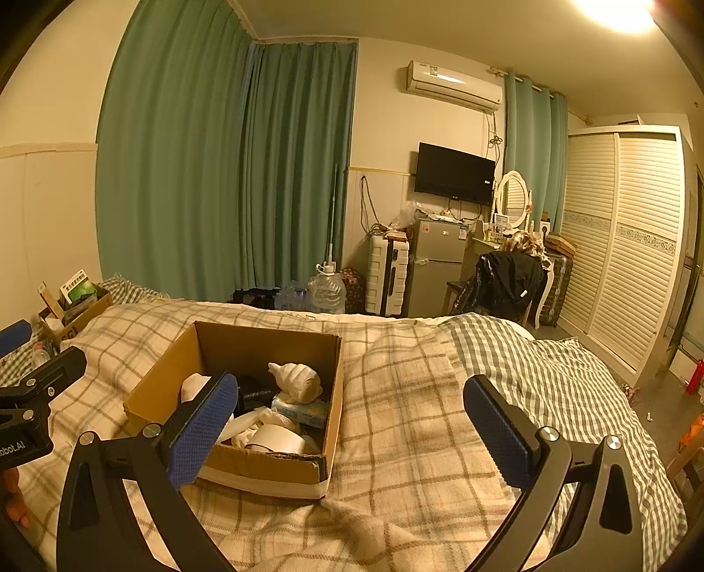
In the real scene, the white conch shell at x=297, y=381 and the spot at pixel x=322, y=201 are separated by 2.12m, point to point.
Of the white tape roll at x=275, y=438 and the white conch shell at x=297, y=381, the shallower in depth is the white tape roll.
The camera is separated from the open cardboard box at x=264, y=473 by 0.19m.
The camera depth at the spot at pixel x=287, y=175 is 2.12m.
From the viewpoint of this photo, the tissue pack at x=304, y=407 is 0.32m away.
Between the spot at pixel x=533, y=244 and the spot at pixel x=465, y=103, the more distant from the lens is the spot at pixel x=465, y=103.
From the spot at pixel x=465, y=103 to the open cardboard box at x=264, y=473 it is 2.74m.
Between the spot at pixel x=418, y=276 and the spot at pixel x=292, y=245, the object deeper in the scene is the spot at pixel x=292, y=245.
